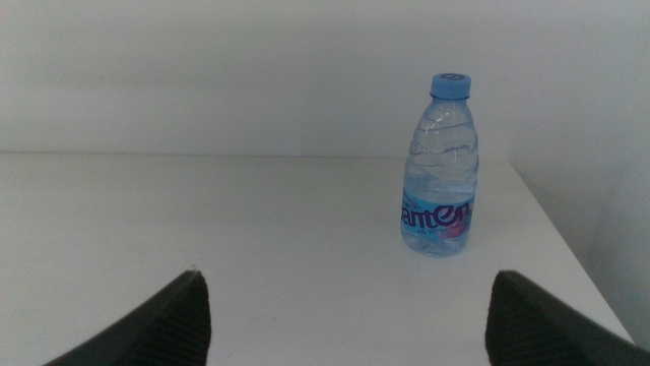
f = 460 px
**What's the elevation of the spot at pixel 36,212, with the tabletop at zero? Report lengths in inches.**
0

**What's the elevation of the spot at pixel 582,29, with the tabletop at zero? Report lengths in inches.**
7

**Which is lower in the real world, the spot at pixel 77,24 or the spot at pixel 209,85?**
spot at pixel 209,85

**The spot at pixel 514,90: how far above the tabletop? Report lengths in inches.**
4

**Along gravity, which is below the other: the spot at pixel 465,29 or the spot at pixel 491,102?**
spot at pixel 491,102

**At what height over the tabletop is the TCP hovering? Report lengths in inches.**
7

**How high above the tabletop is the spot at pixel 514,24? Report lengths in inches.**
7

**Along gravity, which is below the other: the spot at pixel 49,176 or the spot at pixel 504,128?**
spot at pixel 49,176

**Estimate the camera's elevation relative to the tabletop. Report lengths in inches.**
11

